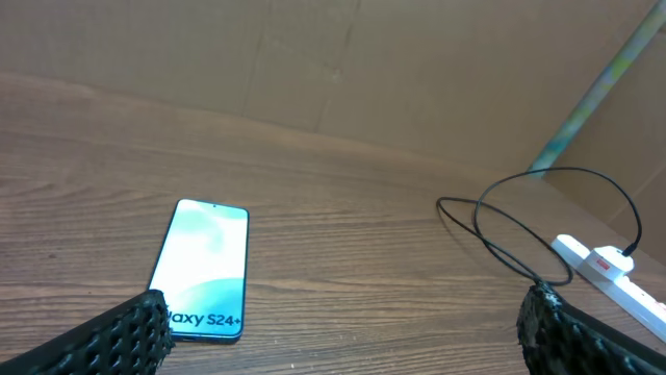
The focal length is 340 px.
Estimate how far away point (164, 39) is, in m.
0.498
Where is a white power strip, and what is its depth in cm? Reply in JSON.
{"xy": [605, 267], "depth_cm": 52.0}
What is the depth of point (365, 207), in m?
0.487
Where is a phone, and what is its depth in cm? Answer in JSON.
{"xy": [200, 271], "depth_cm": 28.5}
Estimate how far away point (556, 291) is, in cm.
48.5
